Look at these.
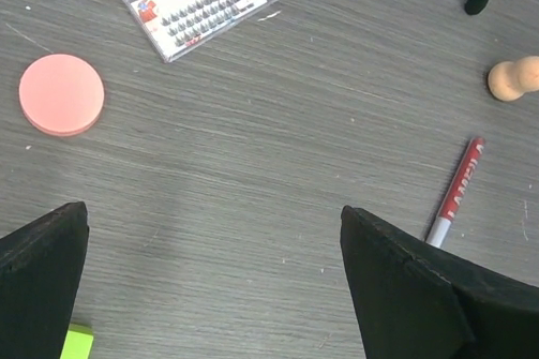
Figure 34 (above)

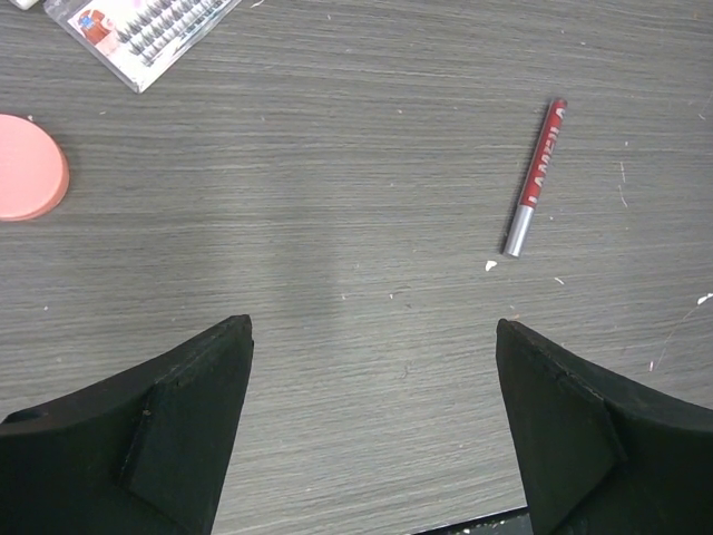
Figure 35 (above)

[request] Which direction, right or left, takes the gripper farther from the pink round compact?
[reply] right
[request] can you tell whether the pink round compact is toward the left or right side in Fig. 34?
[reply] left
